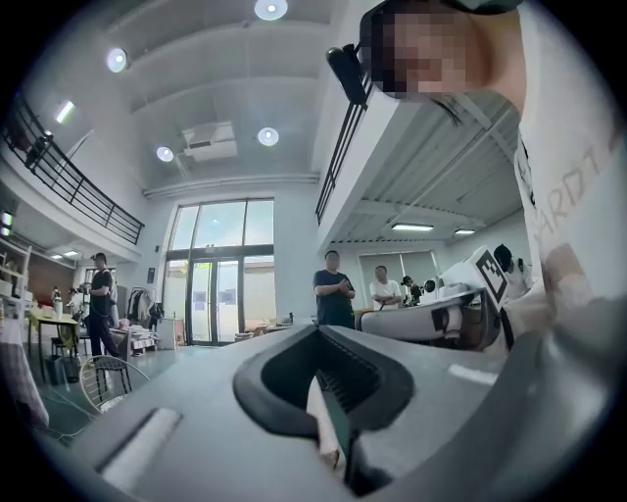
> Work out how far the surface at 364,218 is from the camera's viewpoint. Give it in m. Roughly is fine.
2.8 metres
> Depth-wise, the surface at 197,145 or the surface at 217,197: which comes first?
The surface at 197,145
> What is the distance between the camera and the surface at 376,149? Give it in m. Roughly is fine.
1.1 metres
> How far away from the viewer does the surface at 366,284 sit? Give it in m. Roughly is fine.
3.9 metres
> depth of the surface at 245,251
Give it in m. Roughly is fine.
3.9 metres
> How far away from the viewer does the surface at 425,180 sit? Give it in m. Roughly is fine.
1.8 metres
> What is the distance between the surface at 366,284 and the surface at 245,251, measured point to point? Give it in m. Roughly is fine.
3.5 metres
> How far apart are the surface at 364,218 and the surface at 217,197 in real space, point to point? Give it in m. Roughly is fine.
4.4 metres
